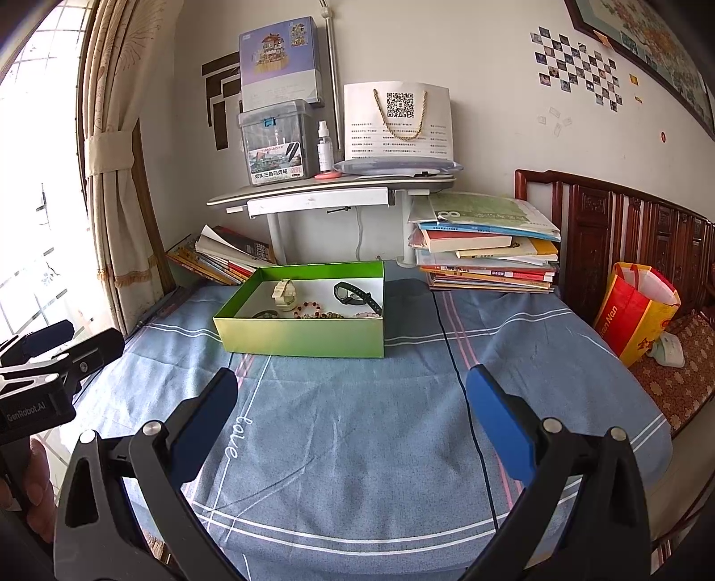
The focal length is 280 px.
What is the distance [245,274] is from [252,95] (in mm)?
462

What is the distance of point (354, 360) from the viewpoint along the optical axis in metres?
0.41

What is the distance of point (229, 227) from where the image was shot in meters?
0.77

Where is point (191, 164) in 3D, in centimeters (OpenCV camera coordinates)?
(-49.7, -38.6, 67.2)

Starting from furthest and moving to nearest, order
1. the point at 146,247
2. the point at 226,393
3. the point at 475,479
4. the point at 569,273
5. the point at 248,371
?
the point at 569,273
the point at 146,247
the point at 248,371
the point at 475,479
the point at 226,393

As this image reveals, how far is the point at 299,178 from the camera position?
0.55 metres

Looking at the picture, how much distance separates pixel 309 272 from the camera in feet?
1.90

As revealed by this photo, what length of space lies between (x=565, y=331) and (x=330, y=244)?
633 mm

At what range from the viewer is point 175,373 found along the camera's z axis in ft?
1.29

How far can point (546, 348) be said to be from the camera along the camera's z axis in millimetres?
366

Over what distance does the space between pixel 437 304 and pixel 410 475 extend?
33.9 centimetres

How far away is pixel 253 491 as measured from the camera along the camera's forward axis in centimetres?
22.5

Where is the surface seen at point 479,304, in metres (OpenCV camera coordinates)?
(0.245, 0.026, 0.497)

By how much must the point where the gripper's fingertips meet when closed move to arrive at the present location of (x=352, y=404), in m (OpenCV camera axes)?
(-0.002, 0.111, 0.206)

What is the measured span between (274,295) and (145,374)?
30.6cm

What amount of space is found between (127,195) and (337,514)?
0.69 metres

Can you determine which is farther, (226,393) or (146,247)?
(146,247)

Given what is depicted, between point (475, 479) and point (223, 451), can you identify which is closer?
point (475, 479)

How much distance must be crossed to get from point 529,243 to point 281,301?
0.52m

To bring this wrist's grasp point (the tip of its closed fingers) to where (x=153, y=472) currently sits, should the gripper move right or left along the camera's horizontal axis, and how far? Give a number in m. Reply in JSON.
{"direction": "left", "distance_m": 0.052}

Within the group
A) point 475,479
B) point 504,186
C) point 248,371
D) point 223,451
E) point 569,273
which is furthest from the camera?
point 569,273

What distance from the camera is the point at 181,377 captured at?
38.6cm

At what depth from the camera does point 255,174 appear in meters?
0.55

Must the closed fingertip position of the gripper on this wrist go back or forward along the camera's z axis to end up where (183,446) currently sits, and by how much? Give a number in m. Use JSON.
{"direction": "back", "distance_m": 0.068}

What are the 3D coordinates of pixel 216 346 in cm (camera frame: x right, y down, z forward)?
(-25.4, 10.4, 45.9)

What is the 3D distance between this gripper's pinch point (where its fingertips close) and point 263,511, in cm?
22.6
